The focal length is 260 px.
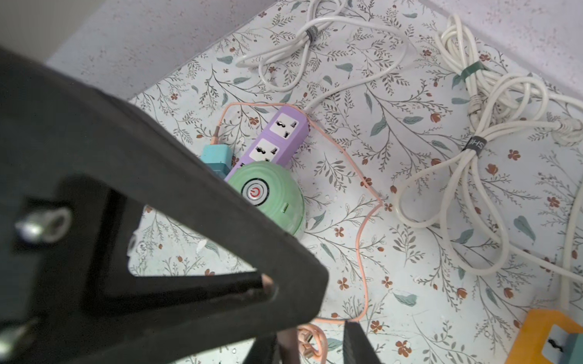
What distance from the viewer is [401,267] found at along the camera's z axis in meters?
0.317

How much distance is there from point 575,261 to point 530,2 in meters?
0.368

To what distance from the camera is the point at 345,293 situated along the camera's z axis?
0.317 metres

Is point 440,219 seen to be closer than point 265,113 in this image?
Yes

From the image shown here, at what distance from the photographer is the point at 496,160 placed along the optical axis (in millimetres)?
348

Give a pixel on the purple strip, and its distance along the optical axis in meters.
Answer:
(284,133), 0.386 meters

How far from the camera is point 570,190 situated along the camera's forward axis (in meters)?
0.317

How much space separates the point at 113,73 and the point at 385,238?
0.569 m

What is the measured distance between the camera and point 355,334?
82 mm

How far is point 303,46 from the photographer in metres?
0.490

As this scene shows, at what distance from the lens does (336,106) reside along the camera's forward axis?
0.428 metres

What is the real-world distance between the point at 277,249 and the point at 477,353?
338 mm

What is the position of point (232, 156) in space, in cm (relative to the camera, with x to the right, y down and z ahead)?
(-9.3, -3.7, 42.0)

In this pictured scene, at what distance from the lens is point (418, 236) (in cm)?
32.7

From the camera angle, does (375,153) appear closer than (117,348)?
No

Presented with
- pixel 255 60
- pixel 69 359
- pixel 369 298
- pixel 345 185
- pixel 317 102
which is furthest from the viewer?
pixel 255 60

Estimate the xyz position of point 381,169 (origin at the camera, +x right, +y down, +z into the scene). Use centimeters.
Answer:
(13.4, -1.7, 37.2)

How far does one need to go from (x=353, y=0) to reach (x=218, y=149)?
39.4 cm
